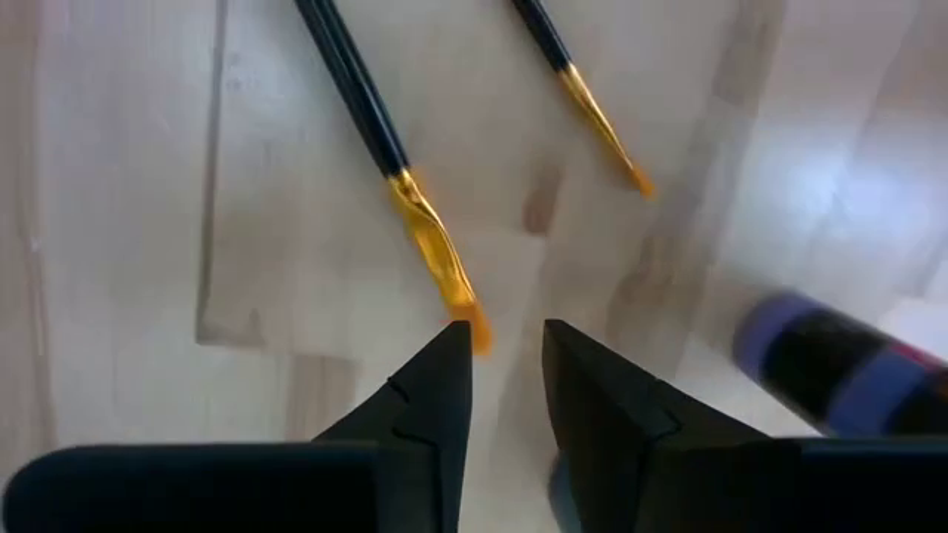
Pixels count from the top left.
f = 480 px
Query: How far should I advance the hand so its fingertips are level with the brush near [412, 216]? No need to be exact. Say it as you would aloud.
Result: Two centimetres
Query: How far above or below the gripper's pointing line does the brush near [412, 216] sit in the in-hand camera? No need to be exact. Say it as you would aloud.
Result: Up: two centimetres
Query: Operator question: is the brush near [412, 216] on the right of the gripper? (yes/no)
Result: No
